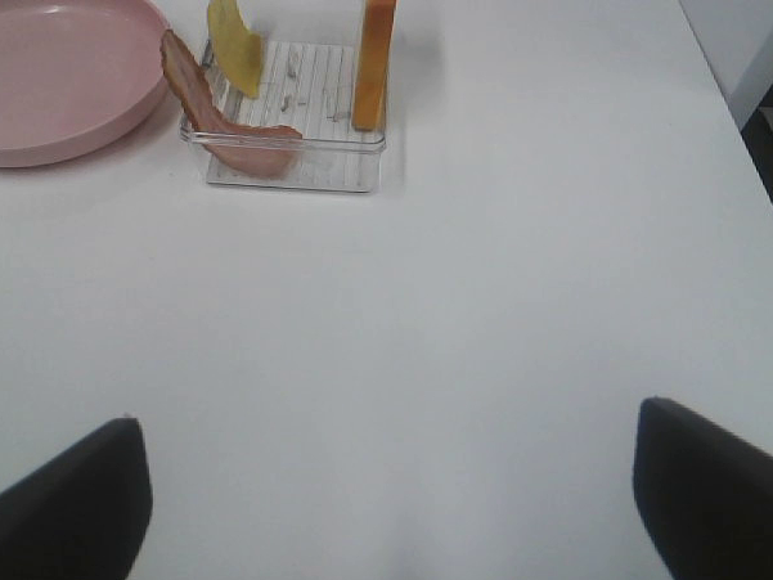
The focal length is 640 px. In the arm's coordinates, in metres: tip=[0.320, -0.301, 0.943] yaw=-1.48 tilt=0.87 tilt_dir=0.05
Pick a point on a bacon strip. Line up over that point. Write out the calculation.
Bacon strip: pixel (181, 71)
Going straight down, the gripper lands at: (349, 568)
Offset right in the picture ≈ -0.113 m
Offset up in the picture ≈ 0.284 m
Picture right, in the arm's axes = (cos(yaw), sin(yaw)) = (cos(-1.48), sin(-1.48)) = (0.091, -0.996)
Picture up, in the arm's axes = (-sin(yaw), cos(yaw)) = (0.996, 0.091)
Move = offset right × picture right + offset up × picture up = -0.113 × (0.091, -0.996) + 0.284 × (0.996, 0.091) = (0.273, 0.138) m
Target = tip + move = (0.320, -0.301) + (0.273, 0.138) = (0.593, -0.163) m
Distance to move = √(0.273² + 0.138²) = 0.306 m
Lined up before the move (within 0.02 m)? 0.306 ≥ 0.02, so no
